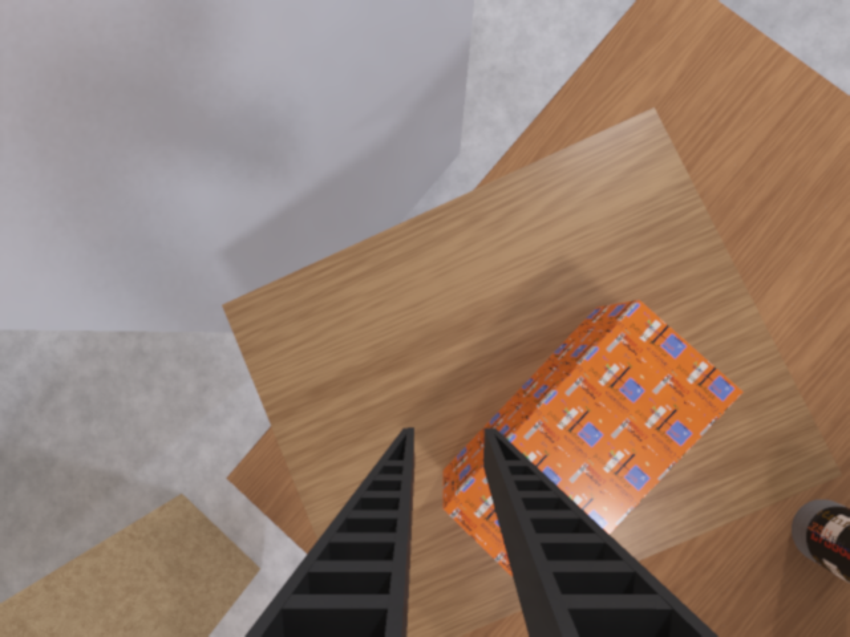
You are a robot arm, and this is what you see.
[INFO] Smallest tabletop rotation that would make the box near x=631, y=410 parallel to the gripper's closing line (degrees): 47
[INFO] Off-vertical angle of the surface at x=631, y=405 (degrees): 90
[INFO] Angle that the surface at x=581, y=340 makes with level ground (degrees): 90
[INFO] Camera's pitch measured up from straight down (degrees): 4
